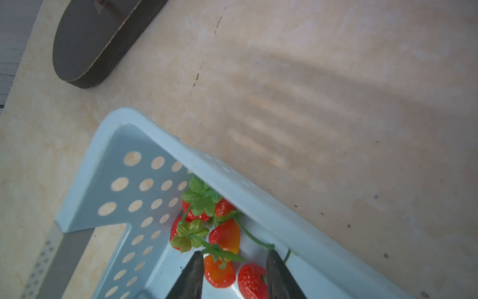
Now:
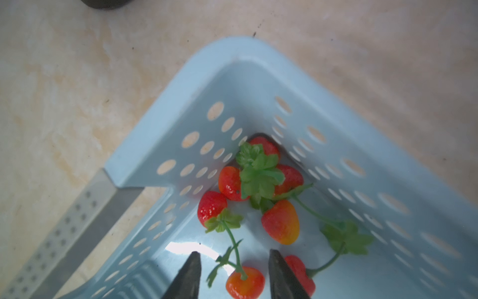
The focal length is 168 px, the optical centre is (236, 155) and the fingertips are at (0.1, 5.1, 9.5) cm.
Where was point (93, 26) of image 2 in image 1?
[85, 101]
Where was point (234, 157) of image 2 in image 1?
[189, 184]
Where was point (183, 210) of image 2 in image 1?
[157, 238]
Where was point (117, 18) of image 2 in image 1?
[101, 90]
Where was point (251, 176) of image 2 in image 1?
[192, 198]
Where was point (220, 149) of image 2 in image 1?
[166, 181]
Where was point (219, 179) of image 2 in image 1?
[182, 204]
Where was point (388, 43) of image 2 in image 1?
[304, 52]
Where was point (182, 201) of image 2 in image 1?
[150, 231]
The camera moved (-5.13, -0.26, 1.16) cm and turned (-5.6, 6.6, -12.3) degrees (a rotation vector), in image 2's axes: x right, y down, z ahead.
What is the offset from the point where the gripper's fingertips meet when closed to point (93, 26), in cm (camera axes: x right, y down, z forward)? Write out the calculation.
Match in image 1: (85, 101)
Lens distortion: small
Without the rotation = (85, 101) rotated by (5.6, -6.6, 12.3) degrees = (57, 35)
Disparity in x = 57 - 93 = -36 px
Pixels from centre = 57 - 236 = -179 px
Depth = (focal length × move right - pixels from centre × move ahead) / disparity = (168 × (-5.13) - (-179) × 1.16) / (-36) = (-861.84 - (-207.64)) / (-36) = -654.2 / (-36) = 18.2 cm
Right of the camera ≈ -15.5 cm
Down from the camera ≈ -13.2 cm
From the fingertips = (right, down, depth) - fingertips = (-15.5, -13.2, 18.2) - (0.1, 5.1, 9.5) = (-15.6, -18.3, 8.7) cm
If I closed now, would that point be between the fingertips? no
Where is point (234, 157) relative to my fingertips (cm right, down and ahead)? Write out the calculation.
Match in image 1: (189, 184)
Lens distortion: small
Without the rotation = (189, 184) rotated by (5.6, -6.6, 12.3) degrees = (164, 155)
Disparity in x = 164 - 234 = -70 px
Pixels from centre = 164 - 236 = -72 px
Depth = (focal length × move right - pixels from centre × move ahead) / disparity = (168 × (-5.13) - (-72) × 1.16) / (-70) = (-861.84 - (-83.52)) / (-70) = -778.32 / (-70) = 11.1 cm
Right of the camera = (x - centre x) × depth / focal length = (234 - 236) × 11.1 / 168 = -0.1 cm
Down from the camera = (y - centre y) × depth / focal length = (157 - 155) × 11.1 / 168 = 0.1 cm
From the fingertips = (right, down, depth) - fingertips = (-0.1, 0.1, 11.1) - (0.1, 5.1, 9.5) = (-0.2, -5.0, 1.6) cm
If I closed now, would that point be between the fingertips? no
